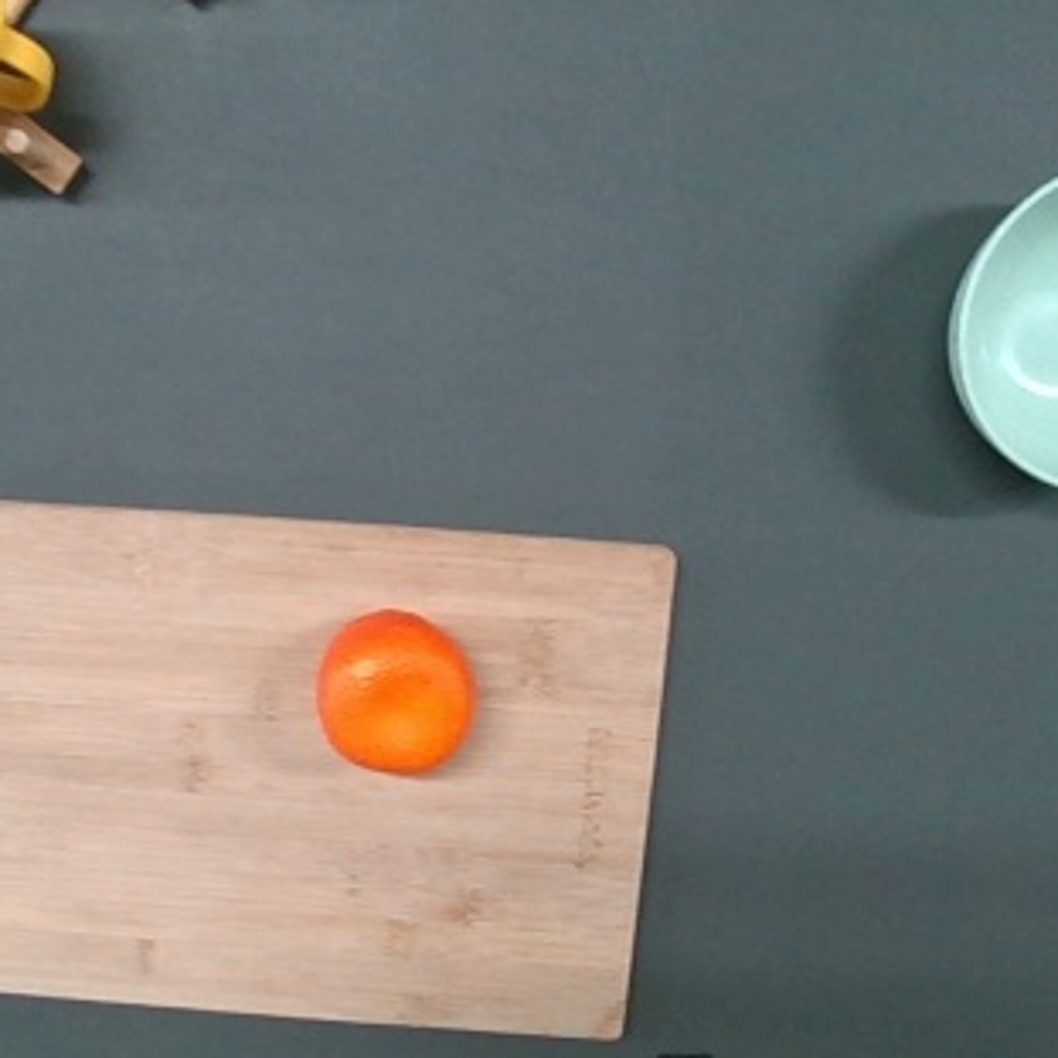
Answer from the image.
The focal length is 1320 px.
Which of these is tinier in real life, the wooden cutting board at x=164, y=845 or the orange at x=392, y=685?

orange

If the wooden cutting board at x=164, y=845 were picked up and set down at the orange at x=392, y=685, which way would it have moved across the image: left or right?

right

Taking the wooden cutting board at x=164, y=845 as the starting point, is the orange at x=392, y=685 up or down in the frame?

up

